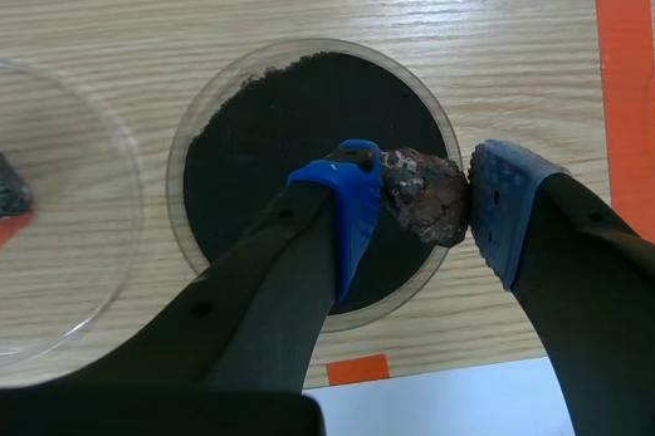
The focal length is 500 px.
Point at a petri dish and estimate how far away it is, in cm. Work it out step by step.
Position in the image: (45, 283)
Endpoints: (59, 81), (59, 343)
Apparent size = 343 - 81 = 262 px
Actual size ≈ 8.4 cm
Depth = focal length * actual size / apparent size = 500 * 8.4 / 262 = 16.0 cm
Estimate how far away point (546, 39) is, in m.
0.171
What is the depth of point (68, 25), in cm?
15.7
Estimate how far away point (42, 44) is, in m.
0.156
